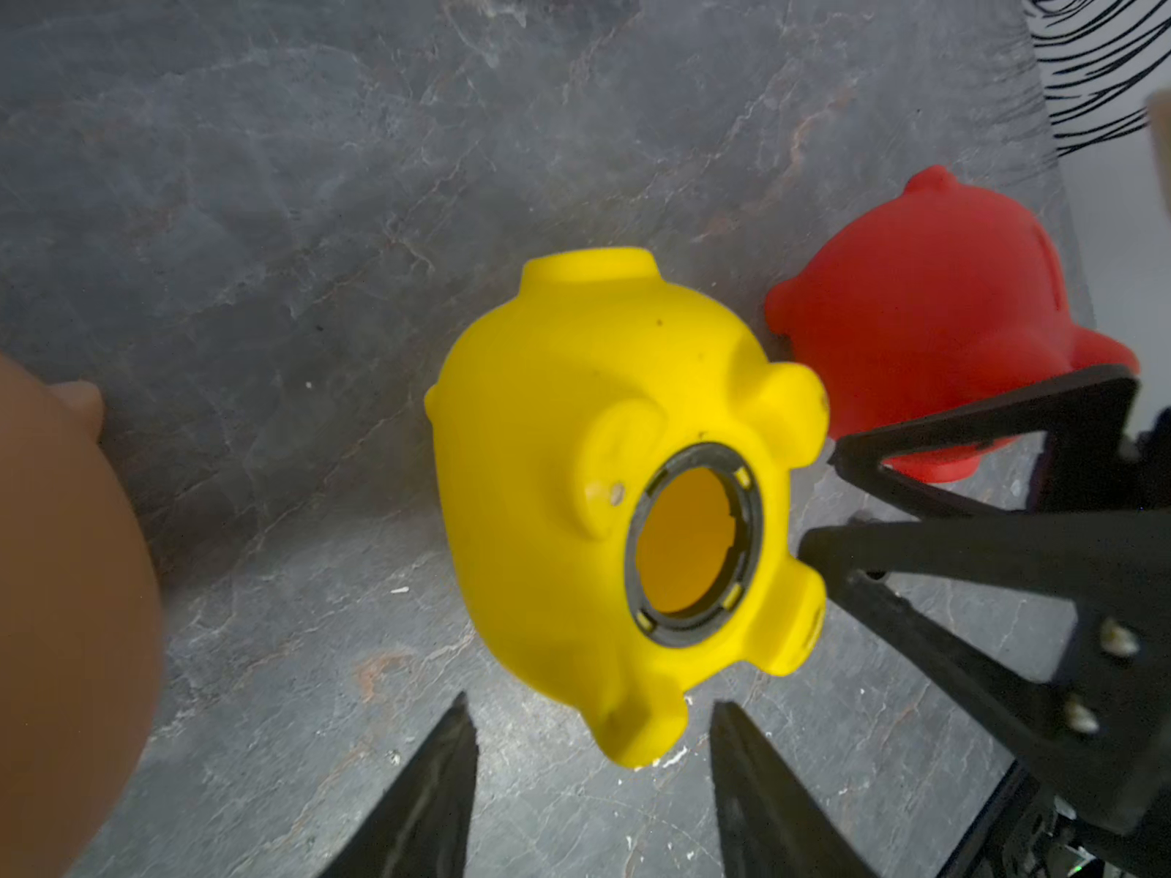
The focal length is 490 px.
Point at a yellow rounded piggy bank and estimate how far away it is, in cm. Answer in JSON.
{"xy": [623, 425], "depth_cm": 9.7}
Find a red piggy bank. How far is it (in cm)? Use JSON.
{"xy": [926, 309], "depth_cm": 19.0}
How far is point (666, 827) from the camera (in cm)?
21.4
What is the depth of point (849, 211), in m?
0.30
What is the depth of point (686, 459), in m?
0.11
